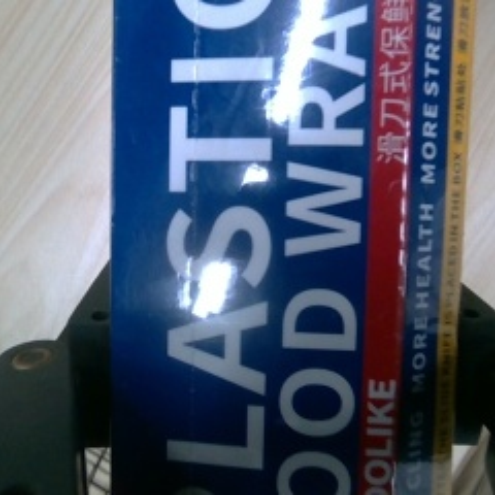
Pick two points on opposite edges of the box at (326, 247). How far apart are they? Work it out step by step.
True span ≈ 5.4 cm
Edge pixels: (112, 247), (460, 247)
Apparent span = 460 − 112 = 348 px
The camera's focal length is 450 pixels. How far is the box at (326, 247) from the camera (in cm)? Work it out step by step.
Depth = focal length × true span / apparent span = 450 × 5.4 / 348 = 7.0 cm
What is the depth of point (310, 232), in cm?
6.7
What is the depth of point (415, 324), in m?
0.07
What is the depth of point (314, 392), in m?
0.07
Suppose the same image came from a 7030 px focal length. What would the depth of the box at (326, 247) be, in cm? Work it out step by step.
Depth = focal length × true span / apparent span = 7030 × 5.4 / 348 = 109.1 cm
